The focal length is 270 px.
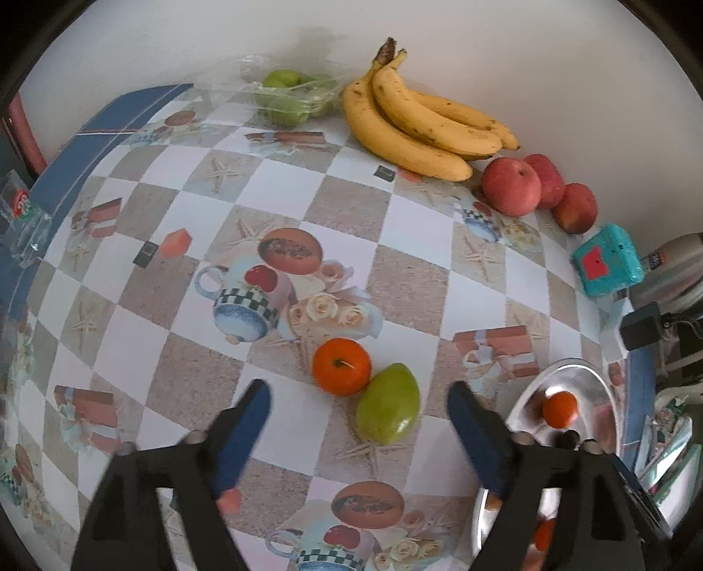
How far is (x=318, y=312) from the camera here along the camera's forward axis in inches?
7.65

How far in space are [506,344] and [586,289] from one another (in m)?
0.196

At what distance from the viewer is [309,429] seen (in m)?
0.166

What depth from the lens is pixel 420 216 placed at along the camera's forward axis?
0.784 feet

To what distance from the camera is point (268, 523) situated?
135 mm

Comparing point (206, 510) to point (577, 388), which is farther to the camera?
point (577, 388)

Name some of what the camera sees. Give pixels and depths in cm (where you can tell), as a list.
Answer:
- bowl [602, 387]
- green mango [388, 410]: 14.8 cm

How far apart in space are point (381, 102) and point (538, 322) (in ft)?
0.925

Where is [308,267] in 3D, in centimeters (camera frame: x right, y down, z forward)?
(-3.7, -3.2, 20.4)

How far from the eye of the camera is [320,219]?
219mm

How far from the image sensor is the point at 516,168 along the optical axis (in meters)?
0.232

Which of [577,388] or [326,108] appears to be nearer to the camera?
[577,388]

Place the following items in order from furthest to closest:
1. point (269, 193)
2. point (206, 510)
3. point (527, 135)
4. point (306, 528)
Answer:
1. point (527, 135)
2. point (269, 193)
3. point (306, 528)
4. point (206, 510)

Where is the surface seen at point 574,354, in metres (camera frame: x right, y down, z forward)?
(0.249, 0.052, 0.230)

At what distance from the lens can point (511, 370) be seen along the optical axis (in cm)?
20.8

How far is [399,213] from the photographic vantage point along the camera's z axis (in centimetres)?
23.5

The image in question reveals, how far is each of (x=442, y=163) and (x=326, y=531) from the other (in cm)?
34.3

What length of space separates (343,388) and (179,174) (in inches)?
10.25
